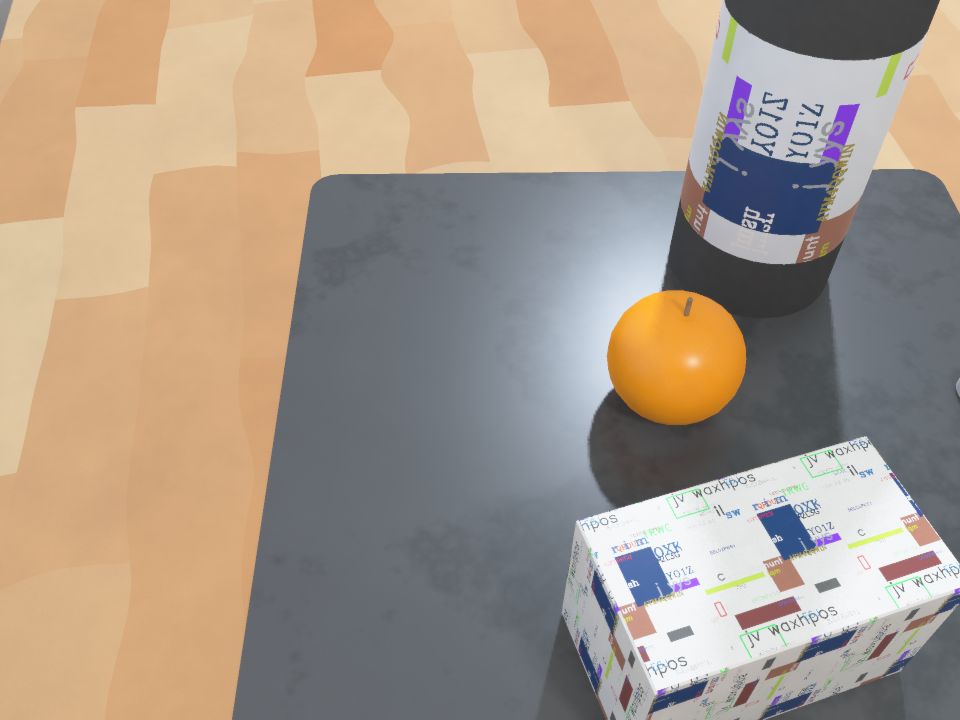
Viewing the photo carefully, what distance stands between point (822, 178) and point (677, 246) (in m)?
0.098

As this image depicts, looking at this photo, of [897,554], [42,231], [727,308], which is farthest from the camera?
[42,231]

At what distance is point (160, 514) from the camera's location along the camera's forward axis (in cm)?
42.5

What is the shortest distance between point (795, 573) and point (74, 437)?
0.331 metres

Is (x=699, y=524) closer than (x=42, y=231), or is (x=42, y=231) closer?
(x=699, y=524)

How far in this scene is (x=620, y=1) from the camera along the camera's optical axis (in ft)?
2.350

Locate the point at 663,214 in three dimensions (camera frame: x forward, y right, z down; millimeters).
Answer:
(558, 109, -86)

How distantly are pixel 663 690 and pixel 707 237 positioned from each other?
0.256 meters

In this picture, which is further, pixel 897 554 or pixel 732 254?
pixel 732 254

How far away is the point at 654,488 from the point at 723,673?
13.8 centimetres

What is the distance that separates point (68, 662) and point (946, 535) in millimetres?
378

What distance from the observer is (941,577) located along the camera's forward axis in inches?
12.71

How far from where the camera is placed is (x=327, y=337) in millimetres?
494

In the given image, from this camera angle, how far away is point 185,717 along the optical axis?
14.44 inches

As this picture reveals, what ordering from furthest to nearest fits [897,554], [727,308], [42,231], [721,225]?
[42,231] → [727,308] → [721,225] → [897,554]

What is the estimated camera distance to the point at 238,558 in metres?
0.411

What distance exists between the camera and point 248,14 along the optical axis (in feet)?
2.303

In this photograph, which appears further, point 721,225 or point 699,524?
point 721,225

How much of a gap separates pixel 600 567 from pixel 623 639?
2.5 centimetres

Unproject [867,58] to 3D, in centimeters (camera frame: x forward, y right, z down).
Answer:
(38.6, 15.9, -12.3)

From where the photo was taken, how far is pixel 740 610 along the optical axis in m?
0.315

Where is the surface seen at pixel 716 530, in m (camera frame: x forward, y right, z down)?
(0.334, 0.084, 0.060)

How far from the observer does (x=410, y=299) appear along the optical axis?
512 mm
